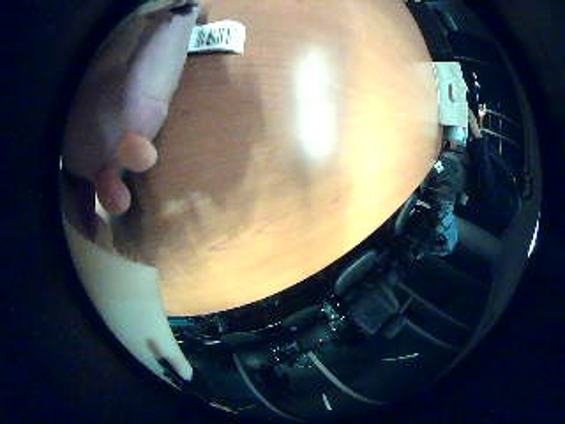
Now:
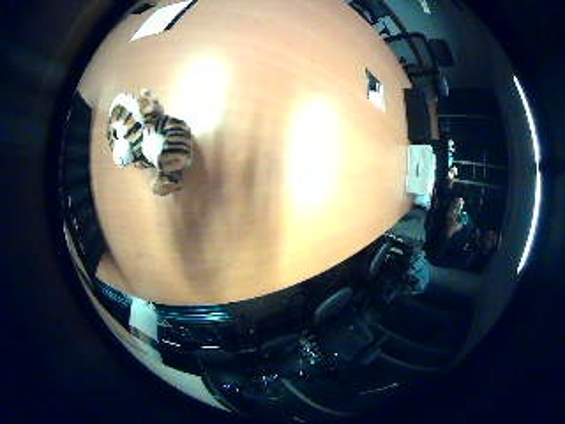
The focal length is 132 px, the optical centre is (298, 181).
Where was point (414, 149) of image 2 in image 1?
[440, 66]
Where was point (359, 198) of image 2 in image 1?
[388, 98]
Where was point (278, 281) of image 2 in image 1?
[216, 299]
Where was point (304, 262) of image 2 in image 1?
[263, 264]
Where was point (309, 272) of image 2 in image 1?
[290, 278]
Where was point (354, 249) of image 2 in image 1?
[385, 214]
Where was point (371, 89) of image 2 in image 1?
out of view
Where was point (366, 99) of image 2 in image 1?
out of view
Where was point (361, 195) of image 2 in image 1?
[390, 91]
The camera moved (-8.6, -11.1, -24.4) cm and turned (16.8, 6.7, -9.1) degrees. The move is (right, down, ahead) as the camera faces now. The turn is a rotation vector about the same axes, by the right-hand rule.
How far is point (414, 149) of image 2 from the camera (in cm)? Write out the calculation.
Same point in image 1: (440, 66)
Lens distortion: too large to triangulate
Depth by eye ≈ 69.5 cm
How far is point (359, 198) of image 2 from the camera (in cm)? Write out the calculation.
Same point in image 1: (388, 98)
Lens distortion: too large to triangulate
Depth by eye ≈ 43.1 cm
